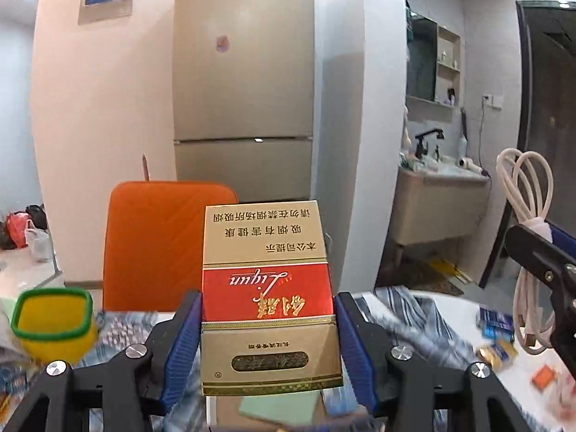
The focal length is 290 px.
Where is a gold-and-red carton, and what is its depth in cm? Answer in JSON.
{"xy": [268, 337], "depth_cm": 10.5}
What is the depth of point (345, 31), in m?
1.12
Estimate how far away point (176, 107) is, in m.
0.90
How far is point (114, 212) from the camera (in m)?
0.65
